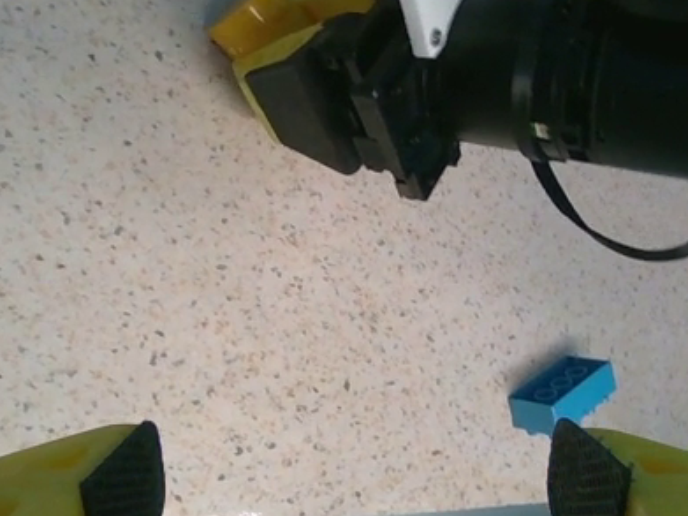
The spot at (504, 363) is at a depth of 40.9 centimeters.
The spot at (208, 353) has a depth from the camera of 29.5 centimeters.
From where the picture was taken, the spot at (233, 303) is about 30.2 centimeters away.
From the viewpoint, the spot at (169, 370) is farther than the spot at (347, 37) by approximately 5.8 centimeters.
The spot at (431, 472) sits 37.4 centimeters from the camera.
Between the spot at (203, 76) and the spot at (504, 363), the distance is 24.0 centimeters.
